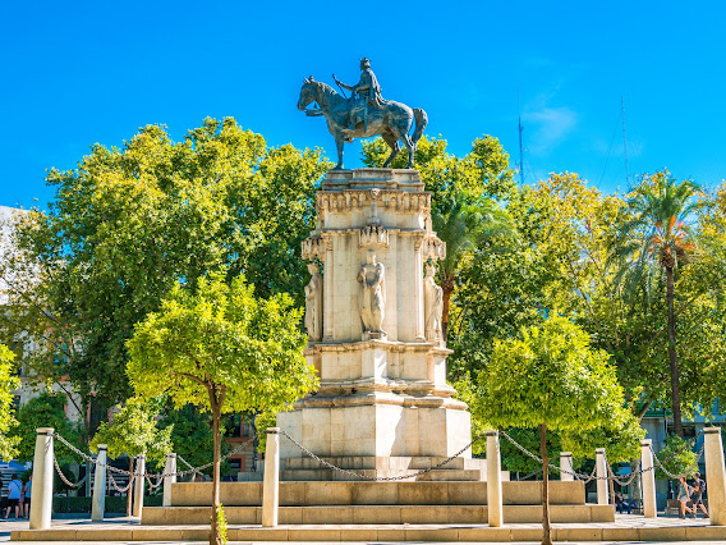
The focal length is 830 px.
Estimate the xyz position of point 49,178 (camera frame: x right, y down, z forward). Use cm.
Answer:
(-1421, -426, 3787)

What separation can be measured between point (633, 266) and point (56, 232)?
2491 centimetres

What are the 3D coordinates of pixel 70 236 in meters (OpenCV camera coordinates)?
(-12.93, -1.61, 37.01)

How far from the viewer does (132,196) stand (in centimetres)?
3464

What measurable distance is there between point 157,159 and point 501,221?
54.8 feet

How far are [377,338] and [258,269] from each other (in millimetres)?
16126

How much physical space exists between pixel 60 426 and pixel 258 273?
1244cm

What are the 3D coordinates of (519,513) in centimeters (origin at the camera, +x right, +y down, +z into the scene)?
(302, 465, 1600)

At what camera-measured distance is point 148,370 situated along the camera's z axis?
44.5ft

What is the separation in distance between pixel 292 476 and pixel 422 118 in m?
9.17

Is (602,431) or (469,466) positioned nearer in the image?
(469,466)

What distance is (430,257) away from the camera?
20.1 meters

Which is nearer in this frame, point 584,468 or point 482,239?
point 482,239

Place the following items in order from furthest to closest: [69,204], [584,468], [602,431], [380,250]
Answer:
[584,468], [69,204], [602,431], [380,250]

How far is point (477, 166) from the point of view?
38.1m

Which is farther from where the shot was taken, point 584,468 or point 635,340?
point 584,468

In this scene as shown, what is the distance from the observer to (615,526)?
15.5m

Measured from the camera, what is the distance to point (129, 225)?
3286cm

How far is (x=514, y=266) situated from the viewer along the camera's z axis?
1394 inches

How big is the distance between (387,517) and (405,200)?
7.35 m

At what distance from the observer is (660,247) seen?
32.4m

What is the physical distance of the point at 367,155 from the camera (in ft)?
123

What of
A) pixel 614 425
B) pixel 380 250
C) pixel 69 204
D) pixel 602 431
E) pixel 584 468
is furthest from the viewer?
pixel 584 468
